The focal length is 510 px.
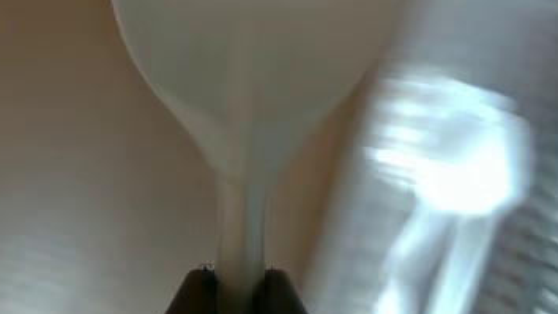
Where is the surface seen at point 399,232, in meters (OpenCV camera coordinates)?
(0.074, 0.046, 0.331)

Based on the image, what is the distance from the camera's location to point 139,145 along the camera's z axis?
0.919ft

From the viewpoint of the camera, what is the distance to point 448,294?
34.5 centimetres

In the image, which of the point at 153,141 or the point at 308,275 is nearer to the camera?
the point at 153,141

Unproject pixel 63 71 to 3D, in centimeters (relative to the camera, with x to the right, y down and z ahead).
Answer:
(-11.6, -4.6, 26.4)

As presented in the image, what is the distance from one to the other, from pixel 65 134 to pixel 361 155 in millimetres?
173

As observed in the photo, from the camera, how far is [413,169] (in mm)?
331

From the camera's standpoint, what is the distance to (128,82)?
0.28 metres

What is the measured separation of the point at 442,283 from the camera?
0.34m

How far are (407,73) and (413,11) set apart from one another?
3.9cm

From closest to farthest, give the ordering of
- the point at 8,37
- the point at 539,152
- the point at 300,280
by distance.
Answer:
the point at 8,37 → the point at 300,280 → the point at 539,152

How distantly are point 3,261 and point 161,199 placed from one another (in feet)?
0.29

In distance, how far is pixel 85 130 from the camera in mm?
270

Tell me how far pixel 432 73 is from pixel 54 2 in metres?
0.23

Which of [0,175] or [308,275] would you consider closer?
[0,175]

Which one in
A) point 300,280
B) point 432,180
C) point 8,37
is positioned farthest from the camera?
point 432,180

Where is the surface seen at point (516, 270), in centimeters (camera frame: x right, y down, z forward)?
(15.4, 7.3, 35.7)

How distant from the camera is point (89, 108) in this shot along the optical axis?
270mm

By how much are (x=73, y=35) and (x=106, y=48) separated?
19mm

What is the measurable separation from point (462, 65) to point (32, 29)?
0.853 ft

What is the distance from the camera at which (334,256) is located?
0.32m

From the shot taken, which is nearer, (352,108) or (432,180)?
(352,108)

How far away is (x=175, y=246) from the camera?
29.1 centimetres
